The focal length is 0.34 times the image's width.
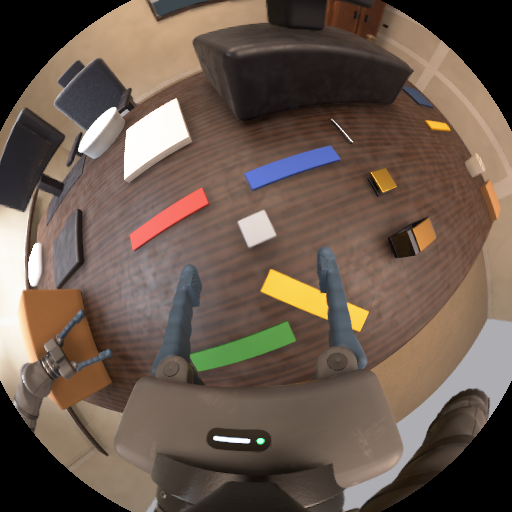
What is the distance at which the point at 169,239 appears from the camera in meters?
0.338

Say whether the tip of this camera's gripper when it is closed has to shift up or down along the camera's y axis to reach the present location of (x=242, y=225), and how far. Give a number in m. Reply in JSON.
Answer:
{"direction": "up", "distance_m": 0.063}

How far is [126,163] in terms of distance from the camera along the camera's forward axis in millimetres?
355

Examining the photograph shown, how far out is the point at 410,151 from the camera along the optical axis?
306 mm

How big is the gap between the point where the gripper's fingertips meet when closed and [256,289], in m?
0.143

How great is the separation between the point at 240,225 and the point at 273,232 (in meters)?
0.055

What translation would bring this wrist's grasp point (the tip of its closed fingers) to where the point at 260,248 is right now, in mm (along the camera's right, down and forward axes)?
(8, -27, 142)

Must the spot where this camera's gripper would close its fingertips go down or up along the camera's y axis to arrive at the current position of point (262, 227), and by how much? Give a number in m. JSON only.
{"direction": "up", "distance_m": 0.059}

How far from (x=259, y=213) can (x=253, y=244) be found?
5.3cm

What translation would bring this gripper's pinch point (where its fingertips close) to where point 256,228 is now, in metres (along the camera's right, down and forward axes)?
(0.000, -0.058, 0.099)

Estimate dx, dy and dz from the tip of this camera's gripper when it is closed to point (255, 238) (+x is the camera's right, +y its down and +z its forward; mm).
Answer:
(-2, -41, 97)

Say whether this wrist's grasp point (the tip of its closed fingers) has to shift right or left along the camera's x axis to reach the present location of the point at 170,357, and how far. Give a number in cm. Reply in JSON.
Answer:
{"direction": "left", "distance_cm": 4.4}

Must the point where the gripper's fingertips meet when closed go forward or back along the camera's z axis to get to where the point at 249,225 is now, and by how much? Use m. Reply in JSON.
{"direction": "forward", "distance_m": 0.100}

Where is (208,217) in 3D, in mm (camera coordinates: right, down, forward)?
(-97, -78, 334)

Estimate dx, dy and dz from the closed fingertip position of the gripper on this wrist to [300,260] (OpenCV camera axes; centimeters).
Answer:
(8.1, -0.5, 13.3)

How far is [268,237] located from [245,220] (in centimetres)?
4.8

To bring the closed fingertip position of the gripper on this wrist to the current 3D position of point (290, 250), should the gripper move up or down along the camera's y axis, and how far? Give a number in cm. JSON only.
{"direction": "up", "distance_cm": 2.3}

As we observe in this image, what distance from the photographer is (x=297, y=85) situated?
9.85 inches

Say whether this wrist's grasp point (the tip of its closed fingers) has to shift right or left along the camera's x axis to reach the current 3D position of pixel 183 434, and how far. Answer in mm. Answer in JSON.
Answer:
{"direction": "left", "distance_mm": 23}

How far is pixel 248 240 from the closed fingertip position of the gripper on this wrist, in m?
0.106
